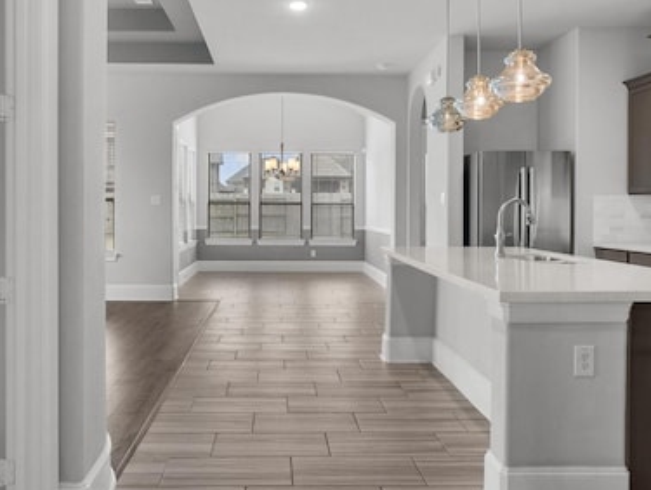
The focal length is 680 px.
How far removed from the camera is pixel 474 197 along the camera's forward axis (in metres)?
6.38

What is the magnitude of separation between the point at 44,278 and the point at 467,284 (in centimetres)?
159

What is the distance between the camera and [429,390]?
4.31 m

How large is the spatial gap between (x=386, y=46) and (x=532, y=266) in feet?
13.4

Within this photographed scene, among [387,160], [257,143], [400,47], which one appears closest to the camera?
[400,47]

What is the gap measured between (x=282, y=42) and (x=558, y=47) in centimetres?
270

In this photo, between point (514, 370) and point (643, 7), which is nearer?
point (514, 370)

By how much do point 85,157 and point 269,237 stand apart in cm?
1025

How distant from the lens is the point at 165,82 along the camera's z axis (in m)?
8.16

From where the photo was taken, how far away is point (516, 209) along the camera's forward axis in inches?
238

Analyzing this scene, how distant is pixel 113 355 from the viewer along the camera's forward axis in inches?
205

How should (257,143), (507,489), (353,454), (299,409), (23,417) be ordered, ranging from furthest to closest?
(257,143) > (299,409) > (353,454) > (507,489) > (23,417)

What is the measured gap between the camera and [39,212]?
213cm

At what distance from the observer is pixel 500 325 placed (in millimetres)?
2634

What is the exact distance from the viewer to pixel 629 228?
21.1 feet

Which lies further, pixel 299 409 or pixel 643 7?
pixel 643 7

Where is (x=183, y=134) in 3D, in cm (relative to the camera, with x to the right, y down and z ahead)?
(-231, -179, 1085)

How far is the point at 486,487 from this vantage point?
108 inches

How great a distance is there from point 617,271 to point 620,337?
0.61 metres

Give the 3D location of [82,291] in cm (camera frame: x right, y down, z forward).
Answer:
(-85, 16, 232)

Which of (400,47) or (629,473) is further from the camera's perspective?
(400,47)

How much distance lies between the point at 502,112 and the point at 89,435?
595cm

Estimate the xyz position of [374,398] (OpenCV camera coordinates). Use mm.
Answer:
(282, 910, 4118)
